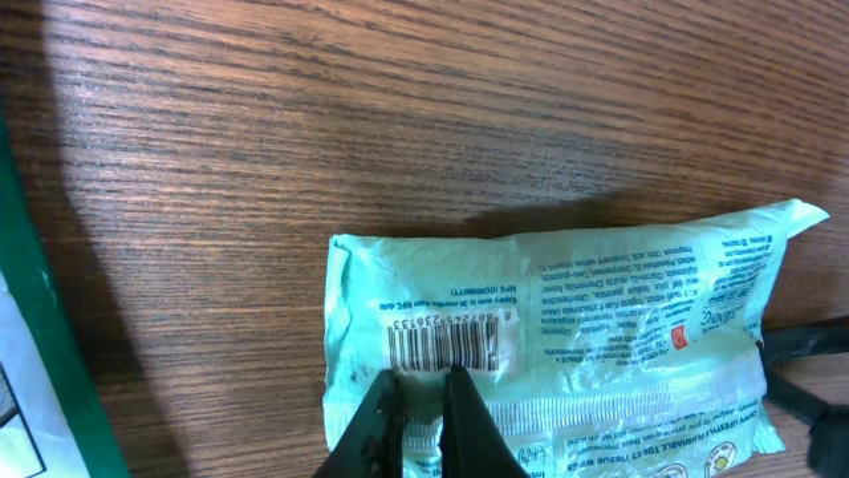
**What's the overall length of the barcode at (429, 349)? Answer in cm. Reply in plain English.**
Around 2.4 centimeters, longest side.

